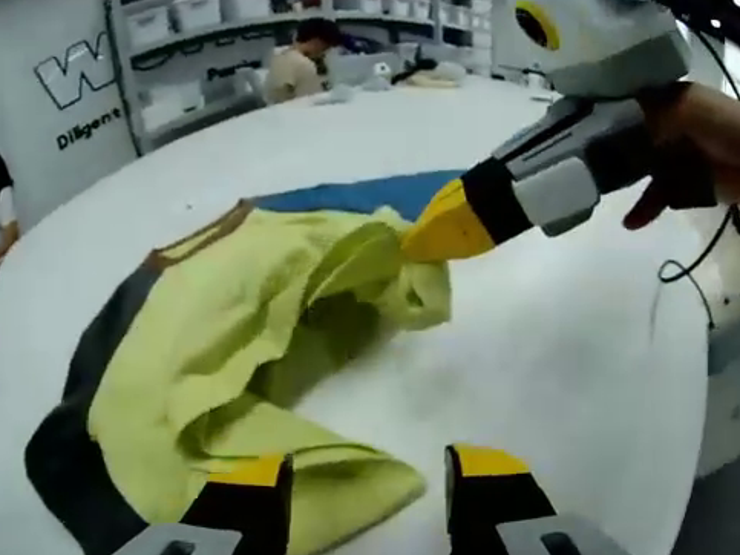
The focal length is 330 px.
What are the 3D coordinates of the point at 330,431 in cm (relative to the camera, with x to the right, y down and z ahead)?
(-2.0, 7.5, 14.7)

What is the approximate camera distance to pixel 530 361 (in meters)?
0.184

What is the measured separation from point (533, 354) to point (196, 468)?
0.210m

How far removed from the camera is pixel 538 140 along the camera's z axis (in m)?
0.137

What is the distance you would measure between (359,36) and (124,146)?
8.197 feet

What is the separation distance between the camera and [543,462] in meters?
0.134

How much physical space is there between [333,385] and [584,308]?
196 millimetres

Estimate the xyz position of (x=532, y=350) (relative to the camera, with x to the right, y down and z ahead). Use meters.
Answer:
(0.106, 0.046, 0.190)

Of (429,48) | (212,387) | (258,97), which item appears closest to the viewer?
(212,387)

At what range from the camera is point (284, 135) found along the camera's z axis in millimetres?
613

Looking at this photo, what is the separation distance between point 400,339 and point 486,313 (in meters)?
0.065

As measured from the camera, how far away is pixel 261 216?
0.328 m

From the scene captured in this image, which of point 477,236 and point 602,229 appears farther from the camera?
point 602,229

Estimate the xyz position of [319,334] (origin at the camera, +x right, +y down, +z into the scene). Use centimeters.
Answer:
(-3.2, 3.7, 20.5)

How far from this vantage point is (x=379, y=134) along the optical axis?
1.838 feet

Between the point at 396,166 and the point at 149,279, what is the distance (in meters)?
0.335

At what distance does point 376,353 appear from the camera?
0.196 meters

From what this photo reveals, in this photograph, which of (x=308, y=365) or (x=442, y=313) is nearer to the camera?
(x=442, y=313)

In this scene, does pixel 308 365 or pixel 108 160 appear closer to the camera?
pixel 308 365

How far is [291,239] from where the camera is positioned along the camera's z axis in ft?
0.961

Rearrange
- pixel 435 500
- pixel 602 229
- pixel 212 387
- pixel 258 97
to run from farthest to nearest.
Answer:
pixel 258 97, pixel 602 229, pixel 212 387, pixel 435 500

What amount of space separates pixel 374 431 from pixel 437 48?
3.694 m

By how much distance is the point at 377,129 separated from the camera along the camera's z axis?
23.25 inches
